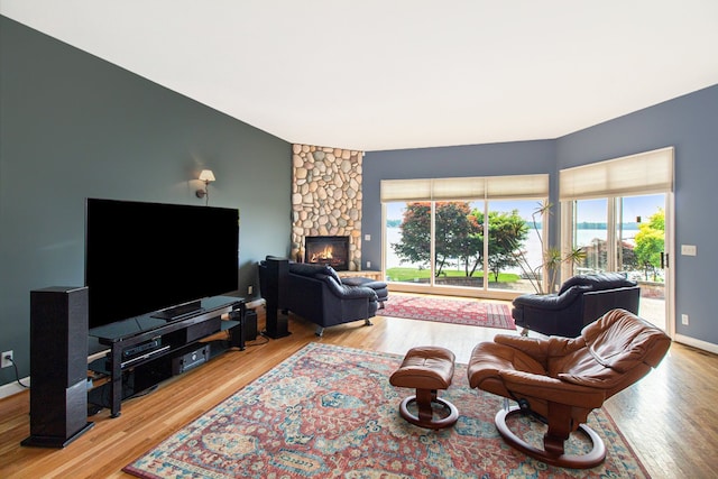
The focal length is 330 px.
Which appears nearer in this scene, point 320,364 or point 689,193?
point 320,364

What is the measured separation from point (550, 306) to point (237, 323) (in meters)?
3.55

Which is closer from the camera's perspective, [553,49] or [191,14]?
[191,14]

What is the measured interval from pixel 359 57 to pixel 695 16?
261cm

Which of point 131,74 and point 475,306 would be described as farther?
point 475,306

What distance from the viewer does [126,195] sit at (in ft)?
11.3

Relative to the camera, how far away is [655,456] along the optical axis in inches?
79.6

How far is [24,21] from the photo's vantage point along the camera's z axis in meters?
2.60

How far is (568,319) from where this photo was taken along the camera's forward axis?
3.64 metres

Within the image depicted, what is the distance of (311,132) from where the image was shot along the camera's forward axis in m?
5.68

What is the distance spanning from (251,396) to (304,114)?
370 centimetres

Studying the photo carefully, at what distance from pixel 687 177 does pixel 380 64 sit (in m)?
3.90

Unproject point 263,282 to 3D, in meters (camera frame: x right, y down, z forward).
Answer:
(-1.43, 0.64, 4.92)

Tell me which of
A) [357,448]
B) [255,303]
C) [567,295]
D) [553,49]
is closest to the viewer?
[357,448]

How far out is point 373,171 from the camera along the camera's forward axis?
277 inches

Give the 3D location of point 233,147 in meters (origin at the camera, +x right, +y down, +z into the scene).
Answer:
(-1.88, -1.38, 4.95)

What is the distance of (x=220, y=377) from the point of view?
304 cm

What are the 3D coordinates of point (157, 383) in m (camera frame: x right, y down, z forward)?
(-1.70, 1.21, 2.78)

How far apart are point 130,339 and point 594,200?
6248 millimetres

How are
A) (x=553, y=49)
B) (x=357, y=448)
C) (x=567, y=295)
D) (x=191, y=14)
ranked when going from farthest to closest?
(x=567, y=295) → (x=553, y=49) → (x=191, y=14) → (x=357, y=448)

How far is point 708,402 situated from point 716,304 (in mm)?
1681

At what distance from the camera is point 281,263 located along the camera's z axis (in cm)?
416

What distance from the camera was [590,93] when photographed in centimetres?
395
